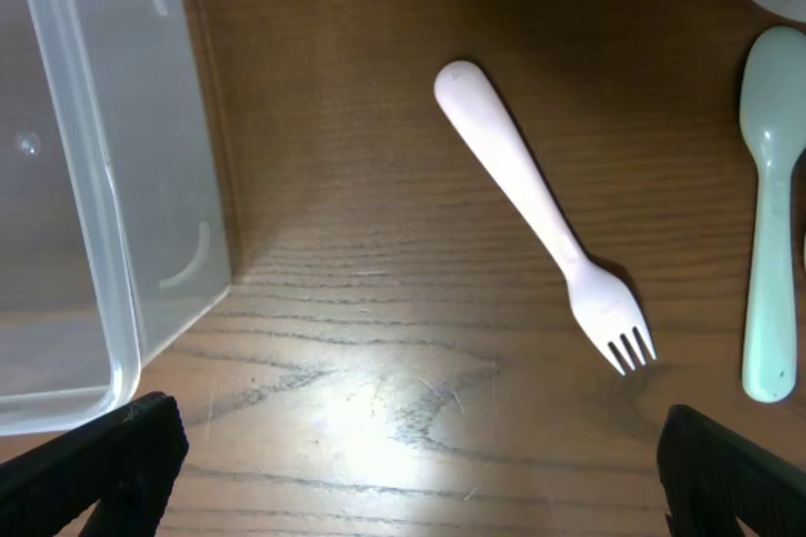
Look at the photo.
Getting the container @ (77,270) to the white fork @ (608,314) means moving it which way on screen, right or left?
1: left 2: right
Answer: 2
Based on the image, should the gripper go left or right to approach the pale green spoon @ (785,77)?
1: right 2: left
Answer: 1
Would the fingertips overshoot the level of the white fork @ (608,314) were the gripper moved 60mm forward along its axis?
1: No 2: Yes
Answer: 1
